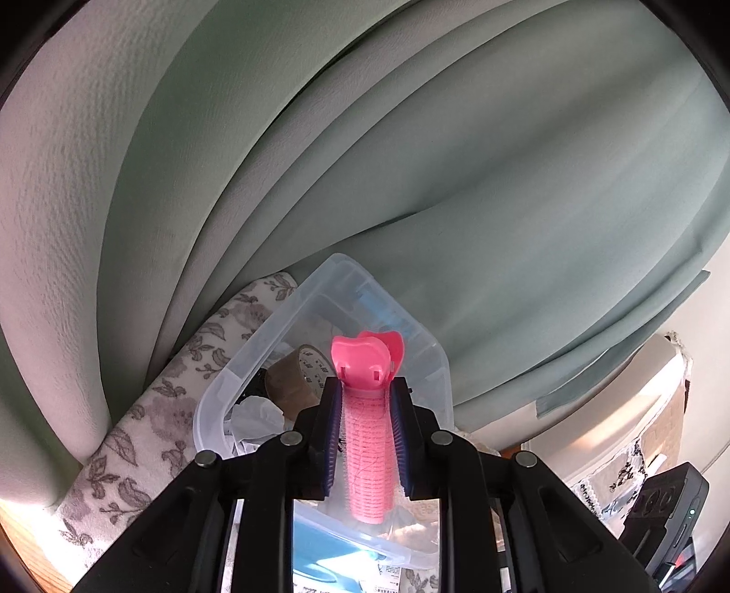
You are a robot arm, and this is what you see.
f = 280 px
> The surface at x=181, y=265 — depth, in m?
0.185 m
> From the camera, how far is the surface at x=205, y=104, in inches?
3.8 in
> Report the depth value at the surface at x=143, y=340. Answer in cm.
21.5 cm
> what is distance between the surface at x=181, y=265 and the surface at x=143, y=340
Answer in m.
0.103 m
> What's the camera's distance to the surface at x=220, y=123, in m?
0.111 m
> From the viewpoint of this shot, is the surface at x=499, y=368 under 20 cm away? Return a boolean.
false
